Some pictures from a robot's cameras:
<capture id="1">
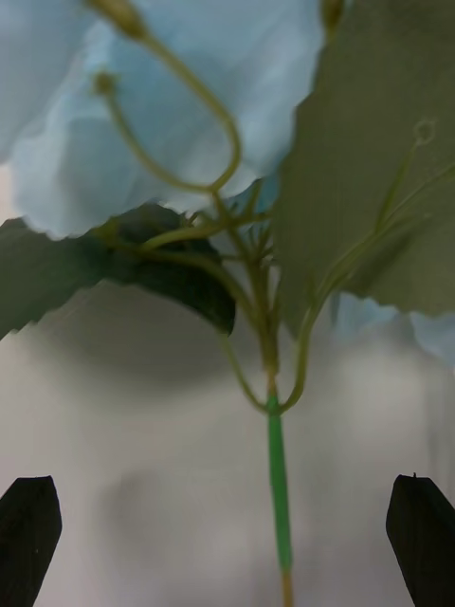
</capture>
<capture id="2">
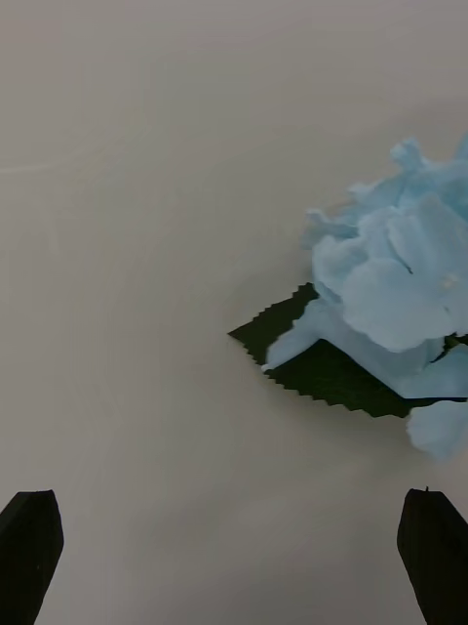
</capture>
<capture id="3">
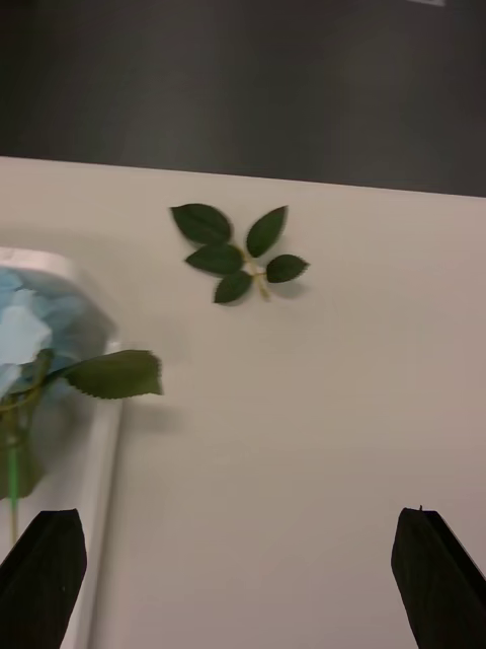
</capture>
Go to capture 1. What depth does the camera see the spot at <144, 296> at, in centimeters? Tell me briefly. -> 14.7 cm or so.
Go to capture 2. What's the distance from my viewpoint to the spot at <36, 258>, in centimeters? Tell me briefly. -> Estimated at 18.3 cm.
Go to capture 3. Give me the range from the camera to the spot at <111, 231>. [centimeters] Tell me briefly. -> I'd say 40.8 cm.
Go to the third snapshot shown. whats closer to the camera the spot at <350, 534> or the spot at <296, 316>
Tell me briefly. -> The spot at <350, 534> is nearer the lens.
